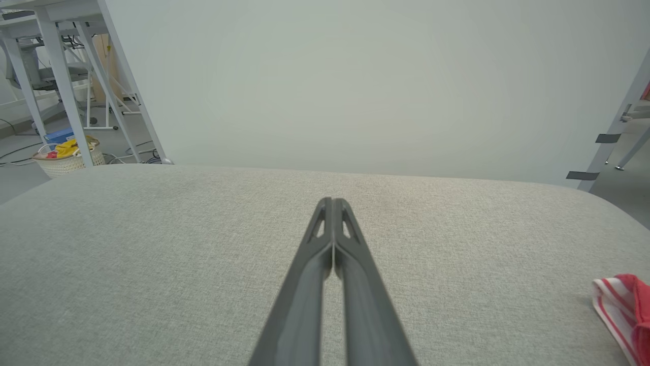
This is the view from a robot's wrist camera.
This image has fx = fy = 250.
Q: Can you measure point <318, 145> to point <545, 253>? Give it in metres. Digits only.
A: 0.510
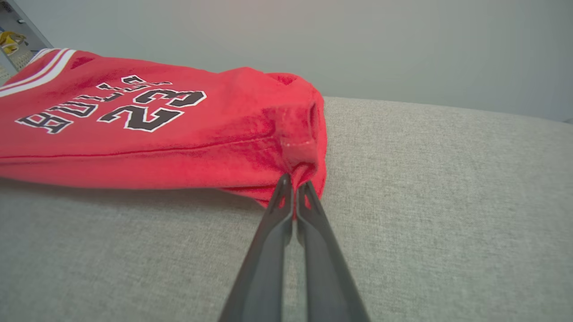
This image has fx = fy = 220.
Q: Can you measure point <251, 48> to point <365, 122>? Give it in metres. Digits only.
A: 0.302
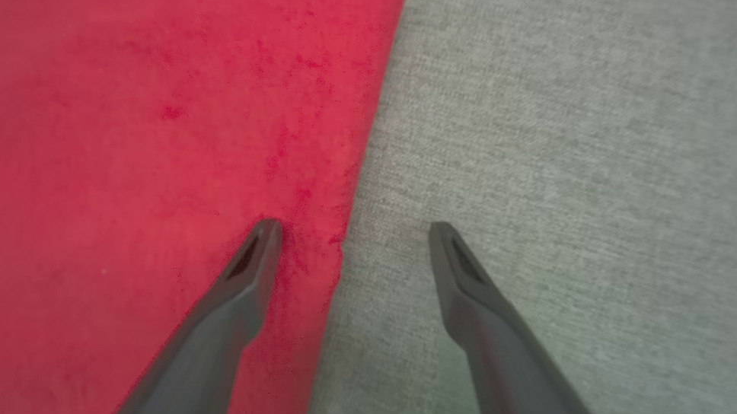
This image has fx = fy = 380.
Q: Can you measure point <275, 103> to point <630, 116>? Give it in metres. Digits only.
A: 0.101
